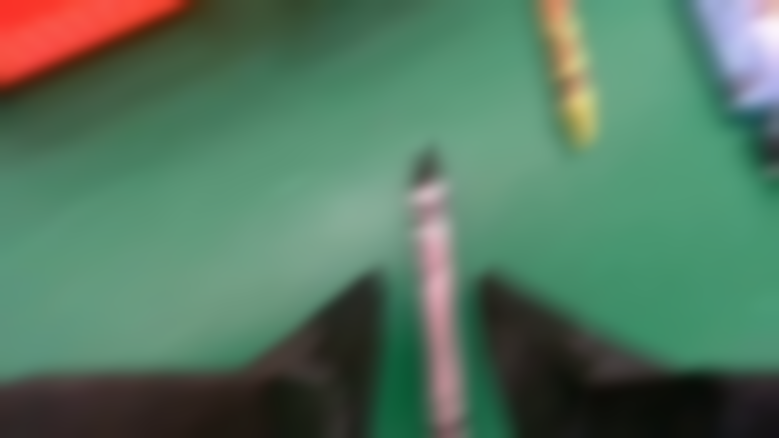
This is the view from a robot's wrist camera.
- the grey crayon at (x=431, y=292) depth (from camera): 11.5 centimetres
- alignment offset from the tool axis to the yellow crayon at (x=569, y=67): right by 4.8 centimetres, up by 6.0 centimetres
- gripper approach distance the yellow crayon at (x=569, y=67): 4.2 centimetres
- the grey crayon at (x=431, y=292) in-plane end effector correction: right by 0.1 centimetres, down by 0.3 centimetres
